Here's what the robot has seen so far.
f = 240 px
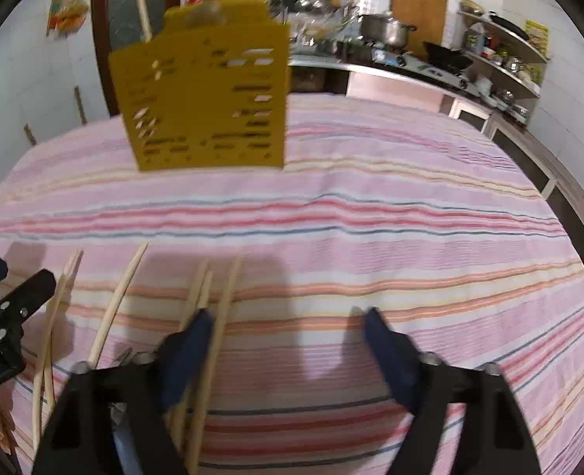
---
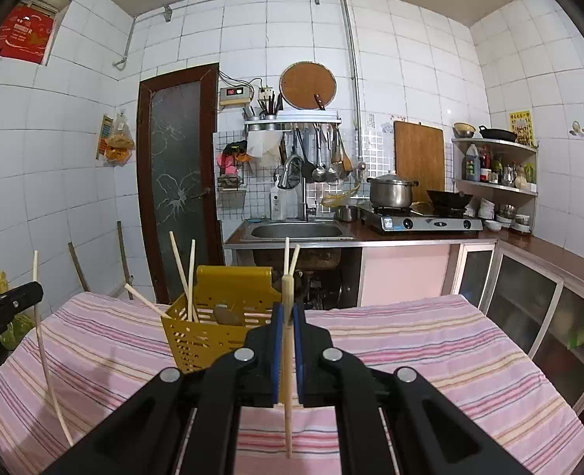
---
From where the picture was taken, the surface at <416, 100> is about 139.4 cm away.
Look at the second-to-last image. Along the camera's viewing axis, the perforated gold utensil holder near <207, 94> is 15.7 cm out.
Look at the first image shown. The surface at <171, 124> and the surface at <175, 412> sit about 20.8 cm from each other.
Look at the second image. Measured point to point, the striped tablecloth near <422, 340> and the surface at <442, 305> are 14.4 cm apart.
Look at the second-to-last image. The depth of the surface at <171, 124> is 17.3 cm.
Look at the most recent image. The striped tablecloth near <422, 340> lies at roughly 35.7 cm from the camera.
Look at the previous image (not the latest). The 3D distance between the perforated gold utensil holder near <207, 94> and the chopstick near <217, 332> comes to 17.0 cm.
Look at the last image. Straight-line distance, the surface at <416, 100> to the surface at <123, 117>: 220.7 cm.
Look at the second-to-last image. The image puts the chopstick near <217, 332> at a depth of 11.3 cm.
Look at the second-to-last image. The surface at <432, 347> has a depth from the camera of 11.0 cm.
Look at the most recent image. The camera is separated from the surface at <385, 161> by 149.6 cm.
